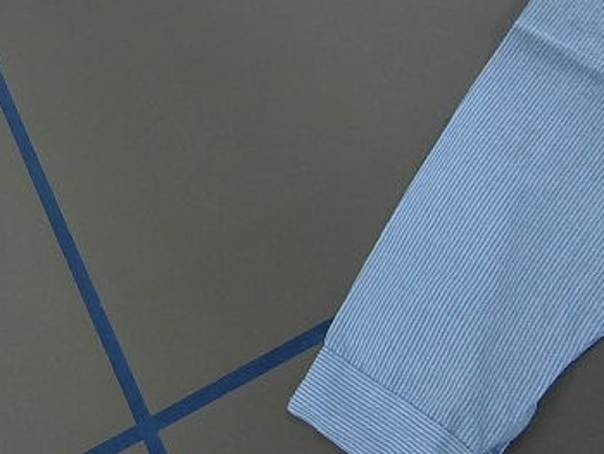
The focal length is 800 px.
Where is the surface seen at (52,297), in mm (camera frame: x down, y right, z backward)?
(47, -165, -524)

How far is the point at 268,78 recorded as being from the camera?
0.550 m

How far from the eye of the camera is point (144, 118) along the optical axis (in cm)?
55.1

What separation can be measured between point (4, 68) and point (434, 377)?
1.215ft

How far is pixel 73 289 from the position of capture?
52.5cm

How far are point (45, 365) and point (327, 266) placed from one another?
19.2cm

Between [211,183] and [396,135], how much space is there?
0.412 feet

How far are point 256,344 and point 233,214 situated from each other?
0.085m

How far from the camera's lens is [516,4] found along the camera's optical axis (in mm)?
546

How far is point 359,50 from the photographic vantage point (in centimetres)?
54.8

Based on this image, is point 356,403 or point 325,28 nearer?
point 356,403

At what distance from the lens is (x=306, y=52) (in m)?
0.552

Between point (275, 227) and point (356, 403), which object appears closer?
point (356, 403)

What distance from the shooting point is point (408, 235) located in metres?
0.513

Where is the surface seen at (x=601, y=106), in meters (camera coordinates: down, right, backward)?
(-0.077, 0.187, -0.522)

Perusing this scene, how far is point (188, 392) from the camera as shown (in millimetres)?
502

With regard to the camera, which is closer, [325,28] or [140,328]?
[140,328]

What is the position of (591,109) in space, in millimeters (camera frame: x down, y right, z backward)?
(-74, 181, -522)

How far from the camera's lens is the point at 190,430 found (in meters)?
0.496

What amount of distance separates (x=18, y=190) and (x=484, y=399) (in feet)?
1.089

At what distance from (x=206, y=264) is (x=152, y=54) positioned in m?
0.161
